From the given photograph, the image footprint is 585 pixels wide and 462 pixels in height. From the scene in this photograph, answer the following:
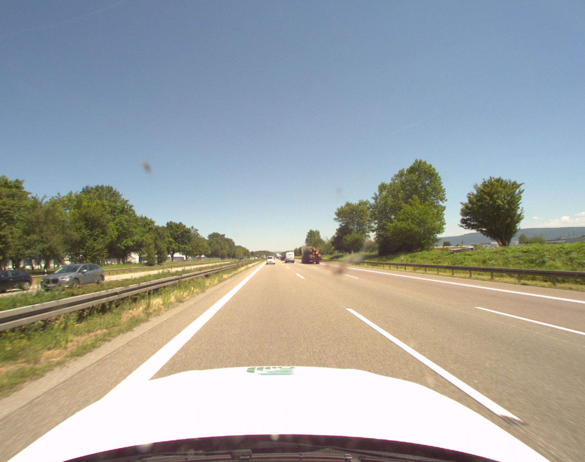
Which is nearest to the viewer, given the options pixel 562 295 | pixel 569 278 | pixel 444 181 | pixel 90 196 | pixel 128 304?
pixel 128 304

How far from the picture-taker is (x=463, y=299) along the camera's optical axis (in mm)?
10679

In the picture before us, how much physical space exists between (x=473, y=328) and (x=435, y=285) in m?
9.83

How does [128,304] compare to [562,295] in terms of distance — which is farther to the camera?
[562,295]

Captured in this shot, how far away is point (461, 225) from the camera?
1322 inches

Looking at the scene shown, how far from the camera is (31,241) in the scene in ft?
102

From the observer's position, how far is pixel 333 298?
10.7 metres

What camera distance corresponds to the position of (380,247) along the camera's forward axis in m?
51.9

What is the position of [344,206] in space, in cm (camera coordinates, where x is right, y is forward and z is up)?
(1343, 8152, 620)

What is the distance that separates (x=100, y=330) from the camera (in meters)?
5.74

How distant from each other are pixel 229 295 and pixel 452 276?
1717 cm

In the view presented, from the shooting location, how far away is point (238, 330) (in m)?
5.98

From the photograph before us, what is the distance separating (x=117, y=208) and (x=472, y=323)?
7462 cm

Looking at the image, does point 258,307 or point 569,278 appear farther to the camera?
point 569,278

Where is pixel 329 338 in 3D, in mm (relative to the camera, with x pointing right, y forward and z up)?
(643, 5377, -1958)

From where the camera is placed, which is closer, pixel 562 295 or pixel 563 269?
pixel 562 295

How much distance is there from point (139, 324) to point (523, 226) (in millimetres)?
36147

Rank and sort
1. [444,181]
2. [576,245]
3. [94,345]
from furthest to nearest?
[444,181] → [576,245] → [94,345]

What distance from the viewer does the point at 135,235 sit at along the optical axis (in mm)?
72052

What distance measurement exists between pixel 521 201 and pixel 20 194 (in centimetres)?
5816

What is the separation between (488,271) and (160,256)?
64.8 m

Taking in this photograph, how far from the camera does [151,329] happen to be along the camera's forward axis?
19.6 ft

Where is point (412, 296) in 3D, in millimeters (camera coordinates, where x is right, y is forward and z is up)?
(4419, 11493, -2478)
